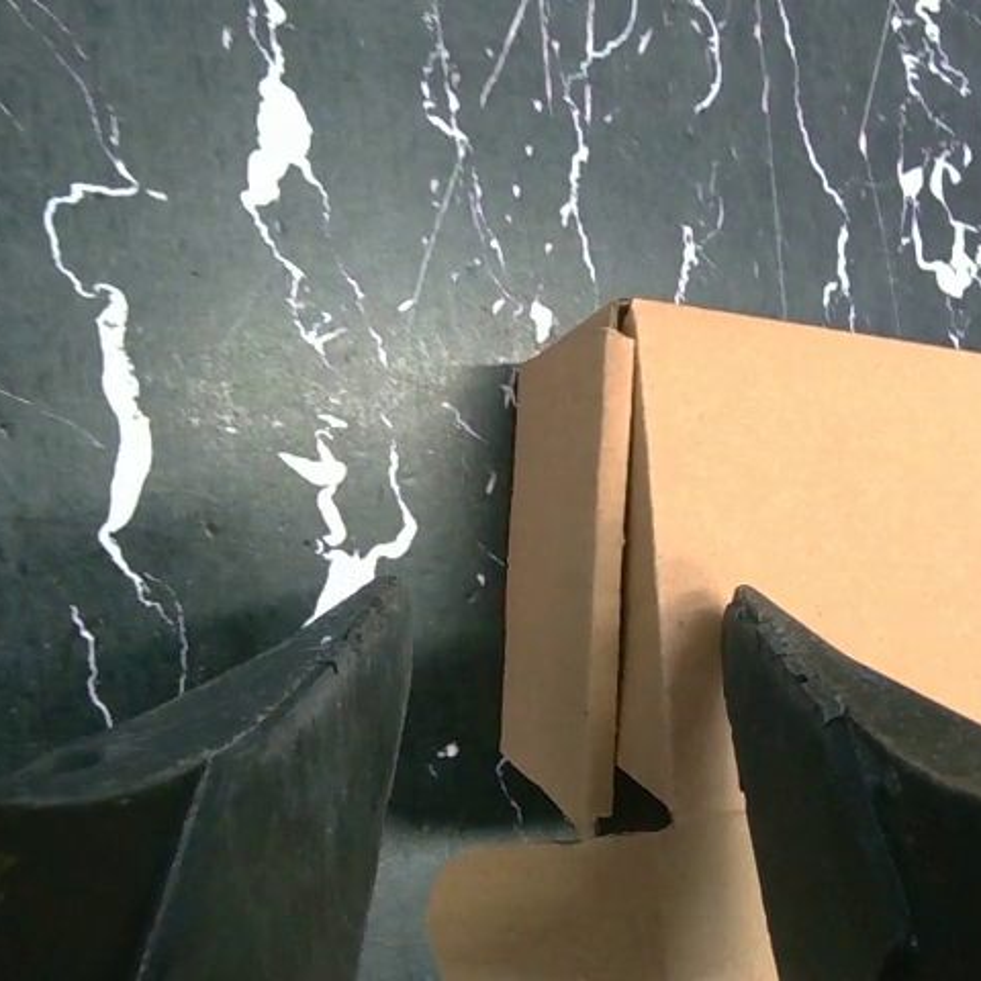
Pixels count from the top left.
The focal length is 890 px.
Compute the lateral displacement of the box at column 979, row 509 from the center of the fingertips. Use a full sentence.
In the left-right direction, the box at column 979, row 509 is displaced from the claw by 86 millimetres right.
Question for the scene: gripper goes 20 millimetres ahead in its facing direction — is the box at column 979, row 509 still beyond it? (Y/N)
Y
